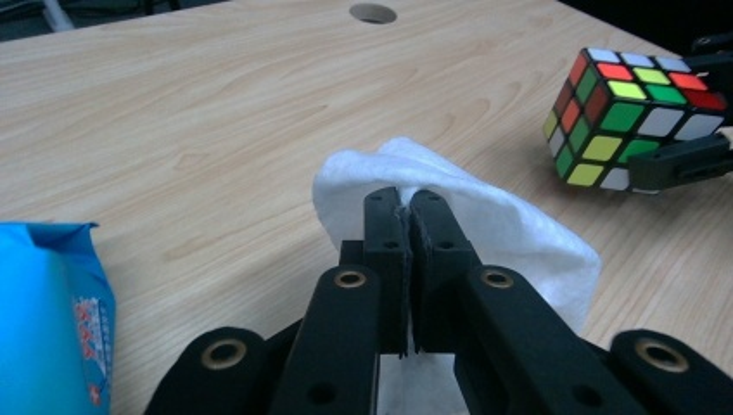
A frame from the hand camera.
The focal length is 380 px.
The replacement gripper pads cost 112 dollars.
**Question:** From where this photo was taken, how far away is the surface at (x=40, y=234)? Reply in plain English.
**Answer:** Roughly 5 inches.

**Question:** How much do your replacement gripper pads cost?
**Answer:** The replacement gripper pads cost 112 dollars.

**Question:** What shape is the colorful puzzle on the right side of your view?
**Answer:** The colorful puzzle is a cube.

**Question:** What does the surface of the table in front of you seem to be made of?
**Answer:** It seems to be made of wood or a wood-effect laminate.

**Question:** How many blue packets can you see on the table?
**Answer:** One blue packet

